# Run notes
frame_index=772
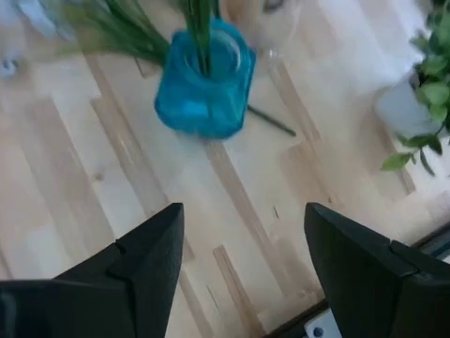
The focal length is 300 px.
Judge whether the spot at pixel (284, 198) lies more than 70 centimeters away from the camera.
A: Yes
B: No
B
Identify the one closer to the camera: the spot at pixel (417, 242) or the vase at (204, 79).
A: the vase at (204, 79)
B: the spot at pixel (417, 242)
A
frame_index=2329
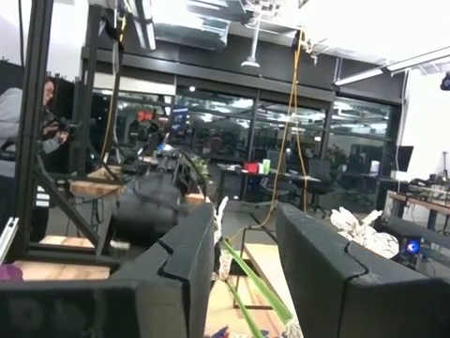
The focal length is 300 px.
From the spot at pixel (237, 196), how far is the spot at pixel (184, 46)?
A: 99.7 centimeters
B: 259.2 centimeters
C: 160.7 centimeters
B
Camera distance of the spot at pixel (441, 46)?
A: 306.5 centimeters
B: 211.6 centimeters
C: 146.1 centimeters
A
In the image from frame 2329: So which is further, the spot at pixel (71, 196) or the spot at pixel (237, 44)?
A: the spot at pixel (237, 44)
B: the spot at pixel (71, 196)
A
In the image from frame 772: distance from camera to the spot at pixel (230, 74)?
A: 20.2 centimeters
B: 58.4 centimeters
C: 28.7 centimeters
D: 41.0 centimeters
A
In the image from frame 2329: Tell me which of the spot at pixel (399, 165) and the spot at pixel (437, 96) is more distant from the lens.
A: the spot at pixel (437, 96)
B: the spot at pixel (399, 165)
A
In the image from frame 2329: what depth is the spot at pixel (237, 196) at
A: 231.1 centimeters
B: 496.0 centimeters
B
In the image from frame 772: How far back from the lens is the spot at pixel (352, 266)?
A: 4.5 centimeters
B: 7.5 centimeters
B
